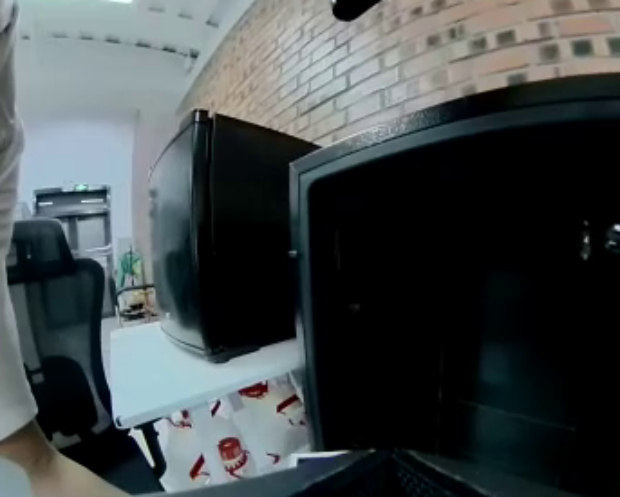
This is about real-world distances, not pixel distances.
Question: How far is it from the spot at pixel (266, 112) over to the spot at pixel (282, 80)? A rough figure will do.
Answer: 15 cm.

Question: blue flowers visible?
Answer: No.

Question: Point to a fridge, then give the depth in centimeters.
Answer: (499, 282), 38 cm

